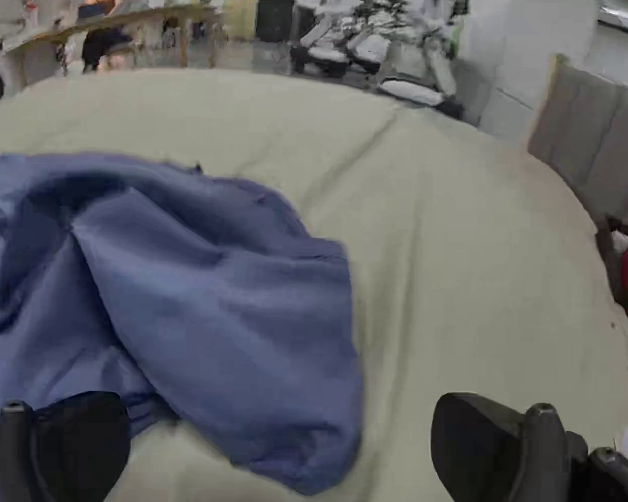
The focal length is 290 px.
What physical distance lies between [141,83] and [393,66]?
3.91 meters

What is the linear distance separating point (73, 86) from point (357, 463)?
112.0 cm

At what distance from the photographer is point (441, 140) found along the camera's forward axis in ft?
1.74

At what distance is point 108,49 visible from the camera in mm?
1824

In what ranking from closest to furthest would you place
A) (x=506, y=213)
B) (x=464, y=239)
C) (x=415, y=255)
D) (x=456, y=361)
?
(x=456, y=361) < (x=415, y=255) < (x=464, y=239) < (x=506, y=213)

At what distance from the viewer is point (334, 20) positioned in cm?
263.5

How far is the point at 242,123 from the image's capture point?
1.319 feet

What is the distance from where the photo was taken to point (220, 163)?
300mm

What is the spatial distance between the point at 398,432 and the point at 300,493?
0.06 m

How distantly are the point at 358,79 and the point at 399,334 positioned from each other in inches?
162.18

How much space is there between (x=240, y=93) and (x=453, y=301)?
57.0 centimetres

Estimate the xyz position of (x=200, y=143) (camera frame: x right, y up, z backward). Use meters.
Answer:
(-0.142, 0.139, -0.331)

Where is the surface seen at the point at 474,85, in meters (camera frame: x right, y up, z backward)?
(1.788, 1.792, -2.501)

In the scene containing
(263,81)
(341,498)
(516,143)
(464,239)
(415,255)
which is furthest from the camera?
(516,143)

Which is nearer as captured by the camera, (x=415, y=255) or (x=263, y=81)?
(x=415, y=255)

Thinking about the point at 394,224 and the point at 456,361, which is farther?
the point at 394,224

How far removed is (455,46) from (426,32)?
0.30 metres

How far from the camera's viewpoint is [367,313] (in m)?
0.19

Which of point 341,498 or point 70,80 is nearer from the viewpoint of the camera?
point 341,498

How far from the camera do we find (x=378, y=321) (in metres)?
0.18

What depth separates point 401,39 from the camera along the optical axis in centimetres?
272.3

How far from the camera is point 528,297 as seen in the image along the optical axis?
23.3 cm

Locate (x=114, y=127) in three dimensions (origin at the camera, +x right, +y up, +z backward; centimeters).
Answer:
(-30.4, 19.8, -34.8)
